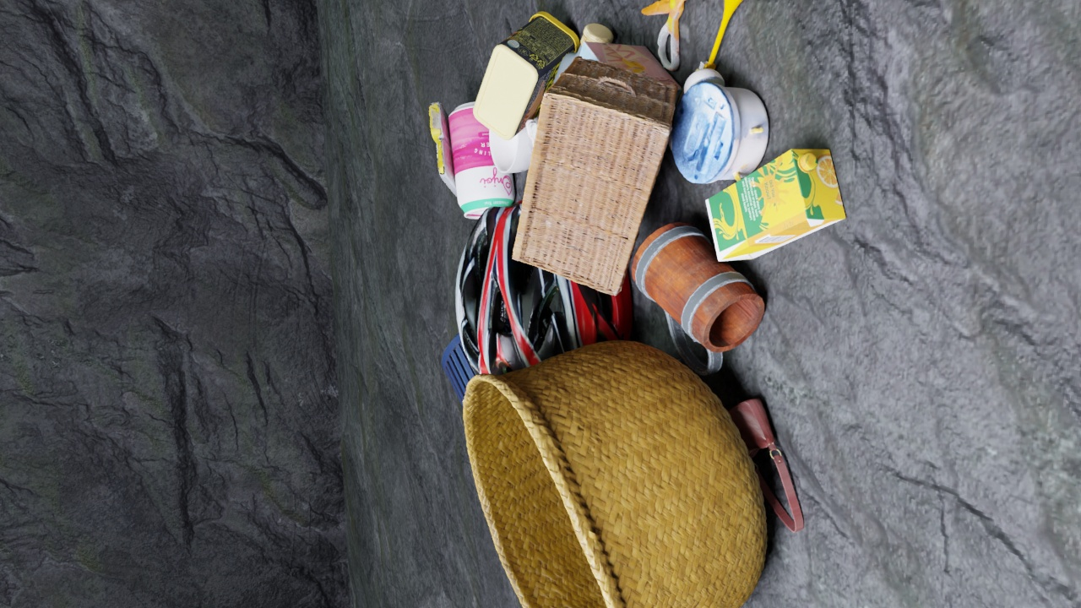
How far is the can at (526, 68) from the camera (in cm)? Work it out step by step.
Endpoints: (555, 17), (487, 129)
Real size ≈ 16.7 cm
Apparent size = √((555 − 487)² + (129 − 17)²) = 131 px
Focal length ≈ 770 px
Depth = focal length × real size / apparent size = 770 × 16.7 / 131 = 98.2 cm
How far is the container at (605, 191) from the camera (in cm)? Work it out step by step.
Endpoints: (617, 67), (569, 280)
Real size ≈ 21.2 cm
Apparent size = √((617 − 569)² + (280 − 67)²) = 218 px
Depth = focal length × real size / apparent size = 770 × 21.2 / 218 = 74.9 cm
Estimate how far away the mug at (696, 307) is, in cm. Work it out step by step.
Endpoints: (642, 242), (739, 344)
Real size ≈ 13.4 cm
Apparent size = √((739 − 642)² + (344 − 242)²) = 141 px
Depth = focal length × real size / apparent size = 770 × 13.4 / 141 = 73.2 cm
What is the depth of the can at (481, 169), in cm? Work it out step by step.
Endpoints: (461, 104), (500, 207)
Real size ≈ 16.9 cm
Apparent size = √((500 − 461)² + (207 − 104)²) = 110 px
Depth = focal length × real size / apparent size = 770 × 16.9 / 110 = 118.3 cm
